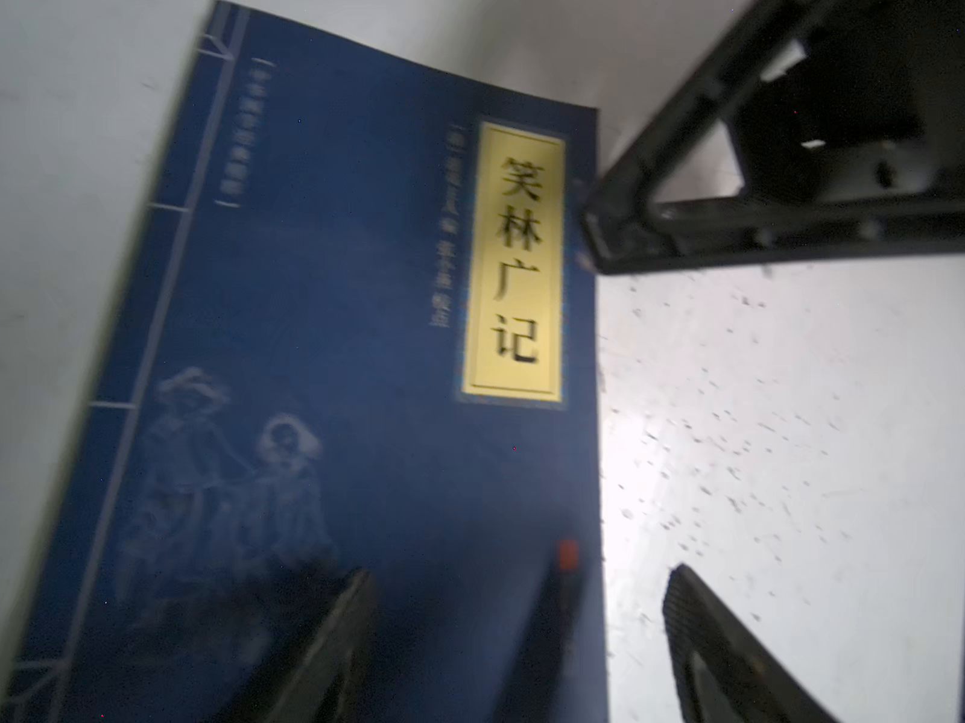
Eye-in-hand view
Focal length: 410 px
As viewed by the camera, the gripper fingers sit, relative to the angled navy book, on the right.
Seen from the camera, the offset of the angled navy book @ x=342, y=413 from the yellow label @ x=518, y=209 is 48mm left, 61mm down and 29mm back.
